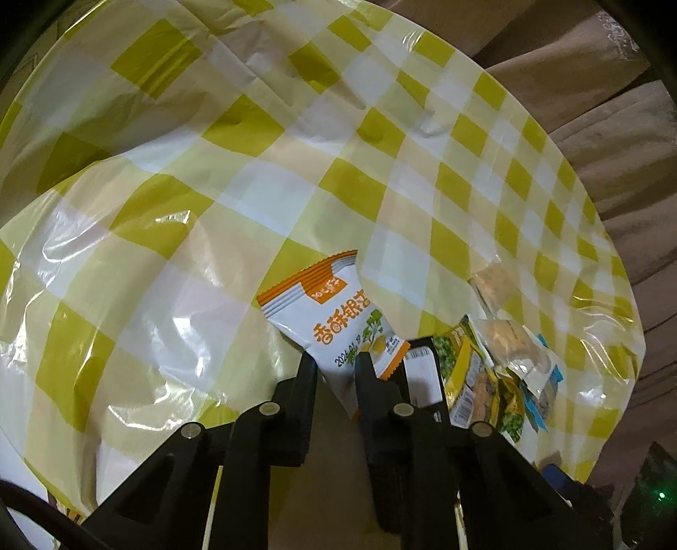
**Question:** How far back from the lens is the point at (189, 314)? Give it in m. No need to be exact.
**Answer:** Roughly 0.13 meters from the viewpoint.

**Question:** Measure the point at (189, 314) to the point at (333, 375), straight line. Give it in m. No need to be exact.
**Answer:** I get 0.08 meters.

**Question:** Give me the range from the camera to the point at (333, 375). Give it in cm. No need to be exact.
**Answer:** It's roughly 12 centimeters from the lens.

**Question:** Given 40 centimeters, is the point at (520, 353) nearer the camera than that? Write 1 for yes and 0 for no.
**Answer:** 1

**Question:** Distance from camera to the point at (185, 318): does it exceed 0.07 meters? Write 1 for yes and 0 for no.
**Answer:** 1

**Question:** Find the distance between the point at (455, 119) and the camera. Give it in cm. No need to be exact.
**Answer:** Estimated at 29 centimeters.

